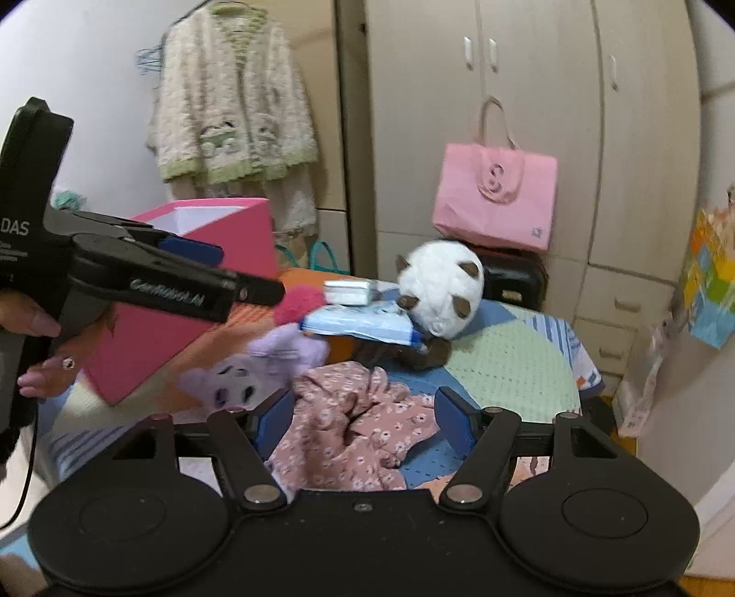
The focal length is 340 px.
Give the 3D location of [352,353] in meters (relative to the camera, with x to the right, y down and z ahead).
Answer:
(-0.008, 0.028, 0.277)

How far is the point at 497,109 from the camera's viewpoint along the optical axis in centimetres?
76.8

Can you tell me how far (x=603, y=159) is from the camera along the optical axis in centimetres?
69.7

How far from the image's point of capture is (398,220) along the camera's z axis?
3.520ft

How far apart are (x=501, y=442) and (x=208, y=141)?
3.494 ft

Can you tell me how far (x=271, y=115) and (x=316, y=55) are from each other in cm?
30.7

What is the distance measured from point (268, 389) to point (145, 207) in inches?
59.45

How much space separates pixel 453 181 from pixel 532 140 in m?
0.270

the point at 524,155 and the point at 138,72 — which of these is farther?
the point at 138,72

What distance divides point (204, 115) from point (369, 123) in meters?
0.520

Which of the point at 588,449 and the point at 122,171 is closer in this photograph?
the point at 588,449

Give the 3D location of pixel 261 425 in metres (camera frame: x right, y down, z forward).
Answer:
(-0.030, 0.032, 0.096)

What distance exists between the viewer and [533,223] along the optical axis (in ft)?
2.482

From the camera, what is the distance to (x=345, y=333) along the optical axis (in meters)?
0.255

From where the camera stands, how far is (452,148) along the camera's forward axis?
838 mm

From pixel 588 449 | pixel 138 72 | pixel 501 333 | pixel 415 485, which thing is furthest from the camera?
pixel 138 72

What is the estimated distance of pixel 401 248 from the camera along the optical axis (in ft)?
3.661

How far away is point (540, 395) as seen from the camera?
0.247 meters

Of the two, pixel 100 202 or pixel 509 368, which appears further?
pixel 100 202

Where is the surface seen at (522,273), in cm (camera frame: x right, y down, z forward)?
(39.8, -11.4, 77.8)

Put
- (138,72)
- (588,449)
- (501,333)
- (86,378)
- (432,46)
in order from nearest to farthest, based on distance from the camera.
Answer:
(588,449) < (86,378) < (501,333) < (432,46) < (138,72)

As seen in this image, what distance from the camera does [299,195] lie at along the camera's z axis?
1.235 m

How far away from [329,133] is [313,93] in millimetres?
175
